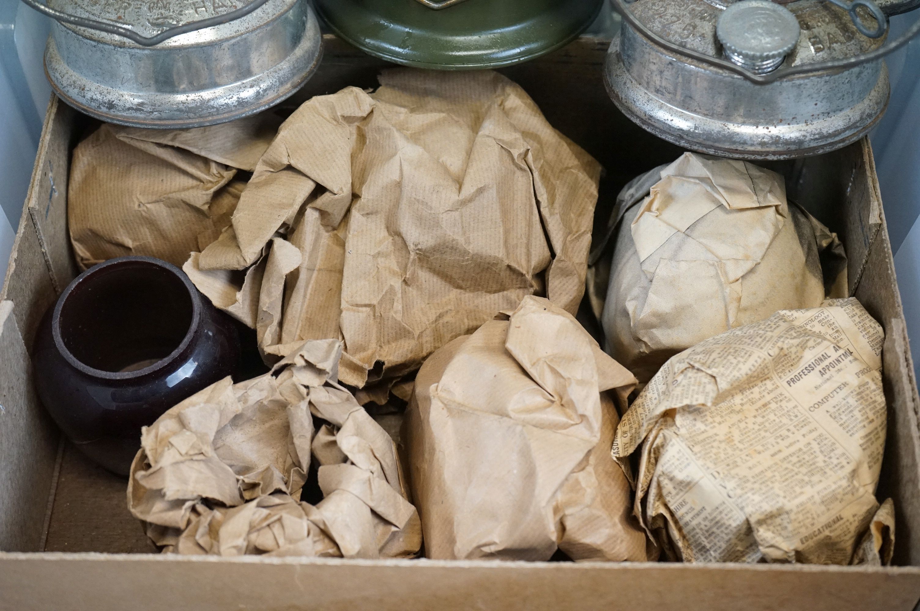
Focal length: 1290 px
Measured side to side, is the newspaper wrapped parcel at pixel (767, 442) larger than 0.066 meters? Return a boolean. true
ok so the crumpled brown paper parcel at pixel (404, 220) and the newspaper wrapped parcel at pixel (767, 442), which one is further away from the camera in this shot crumpled brown paper parcel
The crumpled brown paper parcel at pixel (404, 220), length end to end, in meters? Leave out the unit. 0.26
